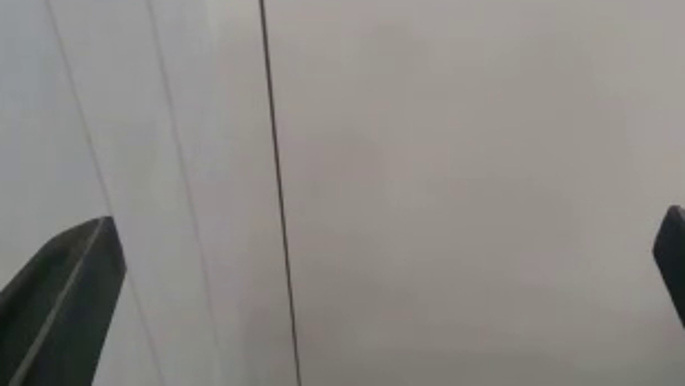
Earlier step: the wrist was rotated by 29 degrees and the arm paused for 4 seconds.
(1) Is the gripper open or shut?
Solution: The gripper is open, with its fingers wide apart.
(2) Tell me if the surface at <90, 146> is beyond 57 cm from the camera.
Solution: no
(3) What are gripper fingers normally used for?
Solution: grasping and holding objects
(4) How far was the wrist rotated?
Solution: The wrist was rotated by 29 degrees.
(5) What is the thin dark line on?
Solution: a pale, plain surface
